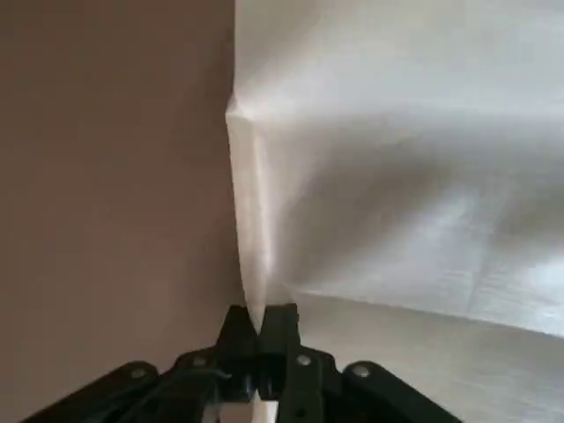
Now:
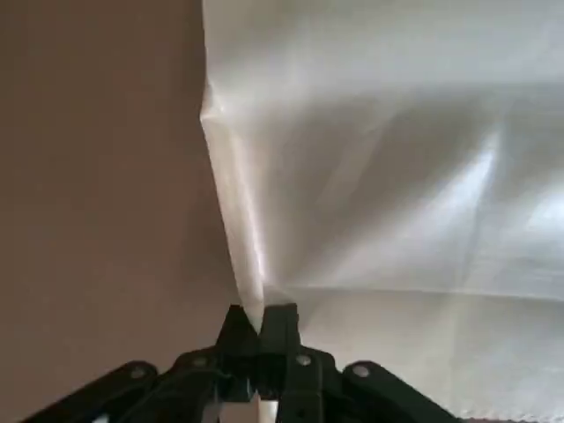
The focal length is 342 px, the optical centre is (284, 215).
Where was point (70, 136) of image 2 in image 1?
[28, 174]
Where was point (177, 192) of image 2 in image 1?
[112, 245]
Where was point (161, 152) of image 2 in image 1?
[106, 210]
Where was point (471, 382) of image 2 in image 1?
out of view
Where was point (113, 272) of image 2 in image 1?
[37, 295]
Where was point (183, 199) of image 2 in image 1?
[117, 252]
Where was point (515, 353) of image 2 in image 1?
out of view
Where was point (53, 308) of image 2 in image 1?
out of view
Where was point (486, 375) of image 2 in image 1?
out of view
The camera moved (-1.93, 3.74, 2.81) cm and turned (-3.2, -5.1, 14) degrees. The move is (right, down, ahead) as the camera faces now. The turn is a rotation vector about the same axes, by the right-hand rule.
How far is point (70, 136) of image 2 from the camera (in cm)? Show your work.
Match in image 1: (28, 174)
Lens distortion: small
With the camera's turn undone = (28, 174) rotated by (3.2, 5.1, -14) degrees = (67, 214)
Disparity in y = 214 - 136 = 78 px
Pixels from centre = 214 - 215 = -1 px
Depth = (focal length * move down - pixels from centre * move ahead) / disparity = (342 * 3.74 - (-1) * 2.81) / 78 = (1279.08 - (-2.81)) / 78 = 1281.89 / 78 = 16.4 cm
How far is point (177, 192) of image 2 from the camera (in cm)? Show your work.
Match in image 1: (112, 245)
Lens distortion: small
With the camera's turn undone = (112, 245) rotated by (3.2, 5.1, -14) degrees = (159, 261)
Disparity in y = 261 - 192 = 69 px
Pixels from centre = 261 - 215 = 46 px
Depth = (focal length * move down - pixels from centre * move ahead) / disparity = (342 * 3.74 - 46 * 2.81) / 69 = (1279.08 - 129.26) / 69 = 1149.82 / 69 = 16.7 cm
